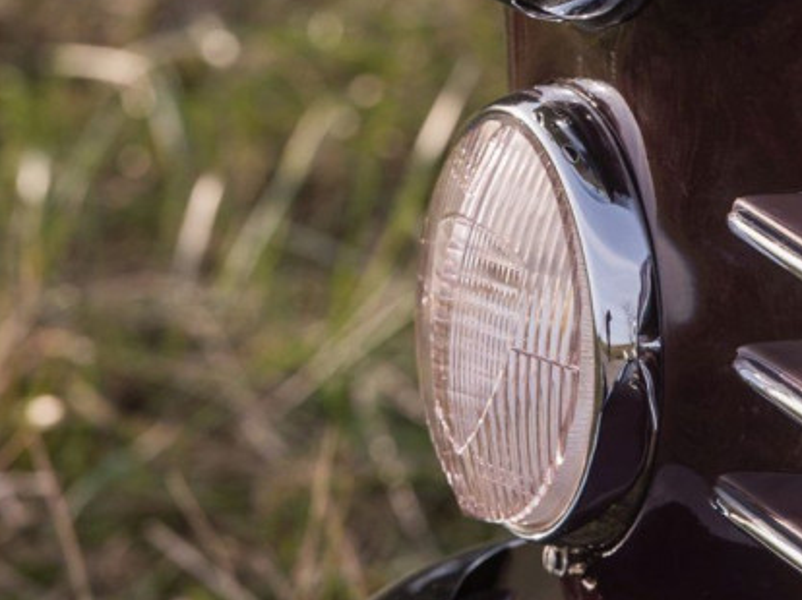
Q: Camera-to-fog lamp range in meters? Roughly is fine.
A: 1.2m
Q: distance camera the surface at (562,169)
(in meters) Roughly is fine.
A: 1.2m
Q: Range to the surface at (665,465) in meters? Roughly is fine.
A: 1.2m
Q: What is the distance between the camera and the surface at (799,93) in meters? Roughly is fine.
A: 1.2m
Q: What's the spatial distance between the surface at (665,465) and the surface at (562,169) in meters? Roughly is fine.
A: 0.1m
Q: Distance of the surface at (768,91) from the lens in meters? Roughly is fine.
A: 1.2m
